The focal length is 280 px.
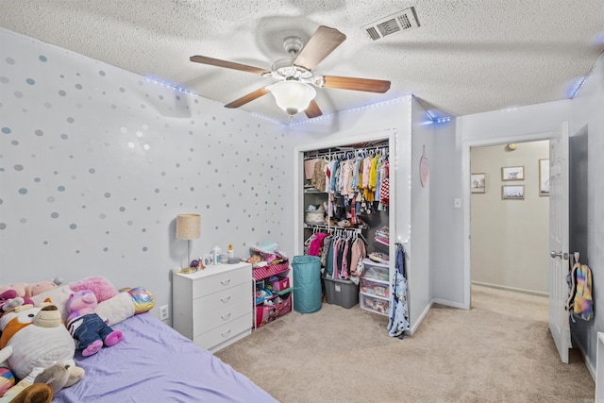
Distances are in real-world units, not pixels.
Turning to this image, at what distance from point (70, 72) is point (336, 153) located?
110 inches

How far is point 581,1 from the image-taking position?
4.77 ft

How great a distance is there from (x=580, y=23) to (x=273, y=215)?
3.03 m

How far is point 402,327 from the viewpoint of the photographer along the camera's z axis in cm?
269

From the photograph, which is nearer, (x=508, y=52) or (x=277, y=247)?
(x=508, y=52)

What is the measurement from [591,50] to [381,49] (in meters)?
1.44

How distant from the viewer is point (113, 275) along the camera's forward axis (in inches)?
87.2

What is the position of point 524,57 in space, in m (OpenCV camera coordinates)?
(1.61, -1.04, 2.04)

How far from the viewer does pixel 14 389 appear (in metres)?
1.17

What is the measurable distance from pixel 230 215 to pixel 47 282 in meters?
1.57

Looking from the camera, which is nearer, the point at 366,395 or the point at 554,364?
the point at 366,395

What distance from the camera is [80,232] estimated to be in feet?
6.73

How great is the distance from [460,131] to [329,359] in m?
3.00

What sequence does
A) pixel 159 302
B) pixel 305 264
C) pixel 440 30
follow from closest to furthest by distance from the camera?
1. pixel 440 30
2. pixel 159 302
3. pixel 305 264

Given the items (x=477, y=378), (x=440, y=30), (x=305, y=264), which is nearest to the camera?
(x=440, y=30)

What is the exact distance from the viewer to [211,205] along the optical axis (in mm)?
2896

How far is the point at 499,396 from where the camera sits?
1.92m

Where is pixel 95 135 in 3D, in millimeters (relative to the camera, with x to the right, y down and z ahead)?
(-1554, -498, 2123)

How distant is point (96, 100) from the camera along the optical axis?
83.9 inches

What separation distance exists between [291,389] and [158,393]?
3.44ft

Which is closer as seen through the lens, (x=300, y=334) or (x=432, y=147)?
(x=300, y=334)

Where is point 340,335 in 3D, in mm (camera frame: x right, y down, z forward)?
(373, 1309, 2752)

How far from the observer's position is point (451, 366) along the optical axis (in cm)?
225
